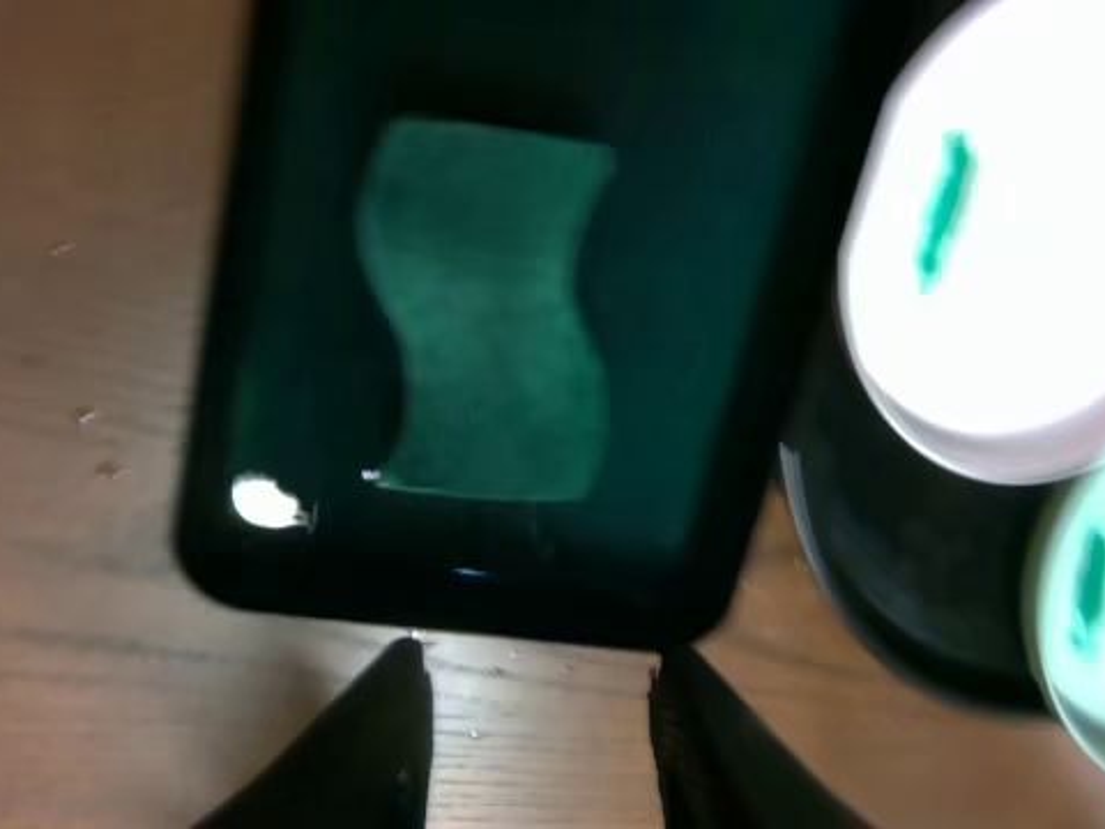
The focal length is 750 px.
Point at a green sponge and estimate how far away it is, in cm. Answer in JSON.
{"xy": [489, 312], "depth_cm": 23.1}
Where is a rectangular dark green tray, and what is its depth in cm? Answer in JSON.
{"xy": [226, 346], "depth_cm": 24.0}
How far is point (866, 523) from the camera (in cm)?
31.2
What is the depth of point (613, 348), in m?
0.267
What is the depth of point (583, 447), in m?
0.247
